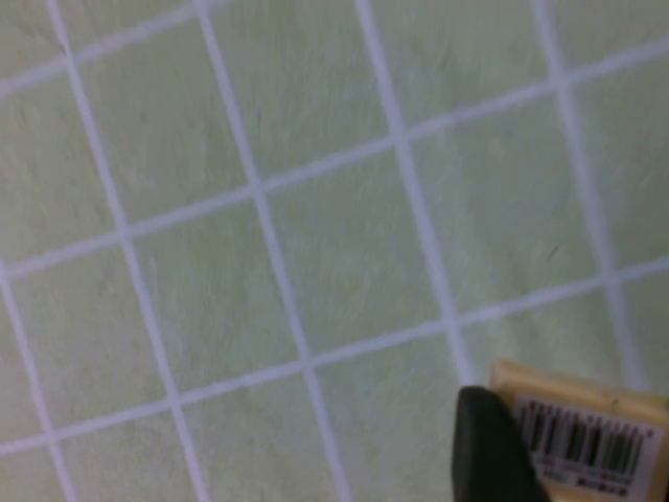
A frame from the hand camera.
distance camera to the surface at (x=254, y=212): 171 millimeters
range the surface at (x=51, y=147) to the surface at (x=254, y=212): 64 millimeters
the surface at (x=513, y=146) depth from viewpoint: 158 millimeters
depth to the surface at (x=398, y=449): 170 millimeters
